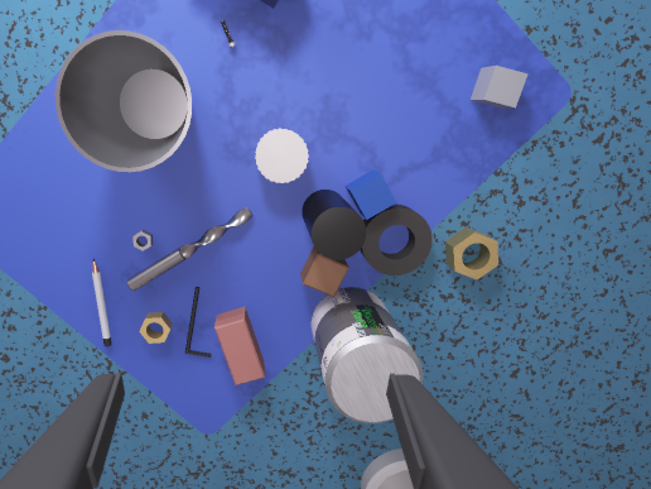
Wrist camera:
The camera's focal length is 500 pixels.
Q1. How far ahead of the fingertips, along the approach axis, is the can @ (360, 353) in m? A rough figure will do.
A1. 0.19 m

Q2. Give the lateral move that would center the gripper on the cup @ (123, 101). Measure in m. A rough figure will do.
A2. Left: 0.11 m

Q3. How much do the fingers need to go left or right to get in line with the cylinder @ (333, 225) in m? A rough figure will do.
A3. Right: 0.06 m

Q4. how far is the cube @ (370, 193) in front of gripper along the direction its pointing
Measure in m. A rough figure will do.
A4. 0.29 m

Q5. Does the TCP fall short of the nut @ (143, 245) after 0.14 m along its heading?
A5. Yep

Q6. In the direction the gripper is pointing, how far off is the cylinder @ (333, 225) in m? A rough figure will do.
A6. 0.24 m

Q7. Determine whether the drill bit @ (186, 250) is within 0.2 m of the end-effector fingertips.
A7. Nope

